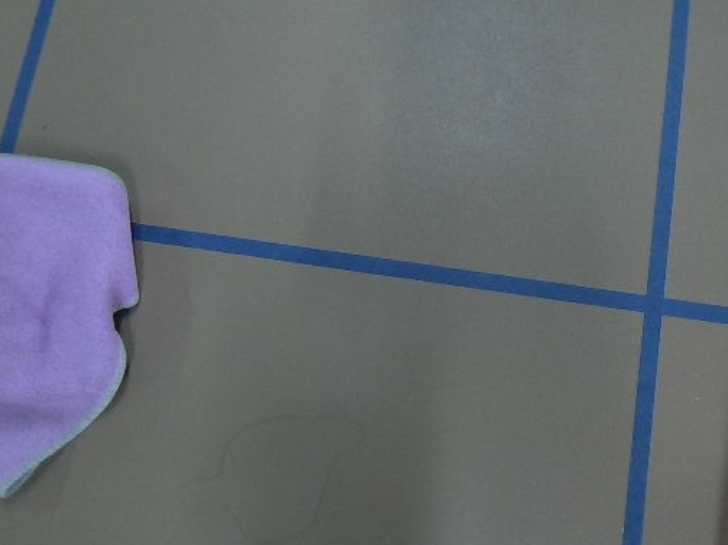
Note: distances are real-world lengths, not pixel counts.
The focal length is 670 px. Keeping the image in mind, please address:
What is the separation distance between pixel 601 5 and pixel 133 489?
39.8 centimetres

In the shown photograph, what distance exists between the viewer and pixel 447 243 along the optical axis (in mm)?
390

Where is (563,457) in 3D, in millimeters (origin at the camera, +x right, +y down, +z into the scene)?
(110, 102, 364)

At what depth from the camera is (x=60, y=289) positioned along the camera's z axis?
379mm

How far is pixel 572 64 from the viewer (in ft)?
1.313

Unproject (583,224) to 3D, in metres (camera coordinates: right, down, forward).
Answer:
(0.128, -0.028, 0.384)

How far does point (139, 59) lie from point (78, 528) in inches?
11.06

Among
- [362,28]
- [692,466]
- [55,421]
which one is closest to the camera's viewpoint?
[692,466]

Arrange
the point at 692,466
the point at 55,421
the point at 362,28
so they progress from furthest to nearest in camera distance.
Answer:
1. the point at 362,28
2. the point at 55,421
3. the point at 692,466

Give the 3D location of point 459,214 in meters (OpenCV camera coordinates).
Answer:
(0.056, -0.034, 0.392)

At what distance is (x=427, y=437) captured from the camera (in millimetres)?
373

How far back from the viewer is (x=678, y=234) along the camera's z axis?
1.238 ft

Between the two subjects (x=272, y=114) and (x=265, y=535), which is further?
(x=272, y=114)

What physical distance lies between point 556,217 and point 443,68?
0.115 m

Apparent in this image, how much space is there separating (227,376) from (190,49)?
0.205 m

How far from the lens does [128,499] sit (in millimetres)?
383

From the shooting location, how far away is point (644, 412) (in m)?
0.363

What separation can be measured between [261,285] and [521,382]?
0.160m

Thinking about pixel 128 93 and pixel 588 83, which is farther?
pixel 128 93

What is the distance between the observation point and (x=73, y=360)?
377mm

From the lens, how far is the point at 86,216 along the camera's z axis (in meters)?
0.384

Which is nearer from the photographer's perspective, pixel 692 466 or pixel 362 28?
pixel 692 466

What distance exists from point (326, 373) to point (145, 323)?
0.111 metres
